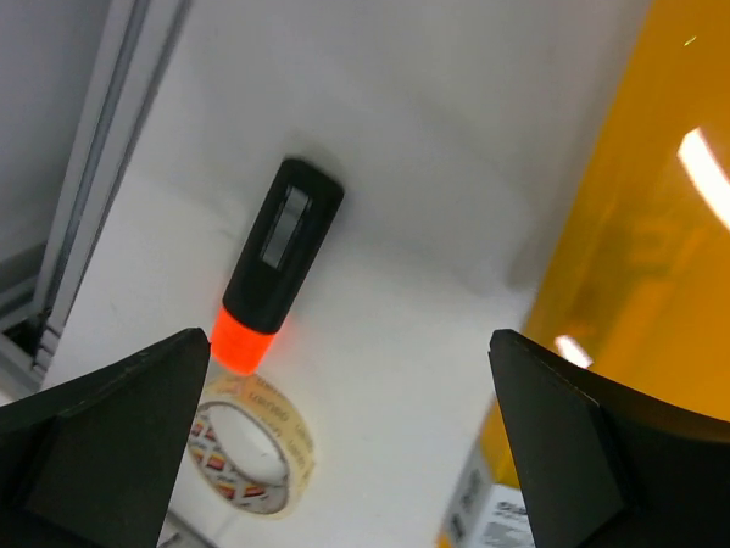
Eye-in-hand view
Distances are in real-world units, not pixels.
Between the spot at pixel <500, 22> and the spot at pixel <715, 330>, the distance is 105 mm.
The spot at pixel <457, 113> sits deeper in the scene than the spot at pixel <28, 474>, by 65 mm.
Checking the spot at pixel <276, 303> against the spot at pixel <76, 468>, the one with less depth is the spot at pixel <76, 468>.
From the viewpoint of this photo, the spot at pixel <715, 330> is 135 mm away.
